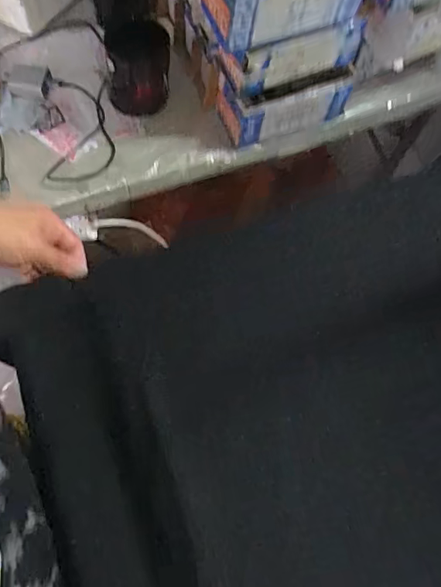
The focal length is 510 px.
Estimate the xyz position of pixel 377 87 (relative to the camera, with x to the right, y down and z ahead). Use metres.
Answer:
(0.220, -0.290, 0.724)

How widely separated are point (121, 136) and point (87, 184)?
0.091 metres

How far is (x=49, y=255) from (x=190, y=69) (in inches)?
17.17

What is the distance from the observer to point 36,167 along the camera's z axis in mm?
642

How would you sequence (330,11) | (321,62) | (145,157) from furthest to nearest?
(145,157)
(321,62)
(330,11)

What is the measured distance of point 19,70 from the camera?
0.691 m

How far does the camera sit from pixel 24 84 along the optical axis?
68.4 centimetres

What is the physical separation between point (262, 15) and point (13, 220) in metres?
0.307

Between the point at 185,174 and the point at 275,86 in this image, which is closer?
the point at 275,86

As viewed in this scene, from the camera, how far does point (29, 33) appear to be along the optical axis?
72.0 cm

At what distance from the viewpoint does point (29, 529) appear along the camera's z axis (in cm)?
33.2

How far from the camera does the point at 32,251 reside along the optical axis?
1.568ft

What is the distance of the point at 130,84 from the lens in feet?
2.433

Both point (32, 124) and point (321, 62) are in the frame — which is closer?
point (321, 62)

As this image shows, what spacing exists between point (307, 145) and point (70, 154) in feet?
1.102

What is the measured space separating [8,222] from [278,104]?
13.56 inches

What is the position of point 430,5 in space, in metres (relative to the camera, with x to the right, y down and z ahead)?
(0.235, -0.325, 0.581)

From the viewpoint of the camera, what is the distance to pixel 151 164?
0.664 meters

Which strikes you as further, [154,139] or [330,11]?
[154,139]

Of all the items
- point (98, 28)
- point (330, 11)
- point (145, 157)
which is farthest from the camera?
point (98, 28)

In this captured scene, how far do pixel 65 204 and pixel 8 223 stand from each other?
0.184 metres

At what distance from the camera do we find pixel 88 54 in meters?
0.725

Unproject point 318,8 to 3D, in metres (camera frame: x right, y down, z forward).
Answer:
(0.096, -0.283, 0.504)
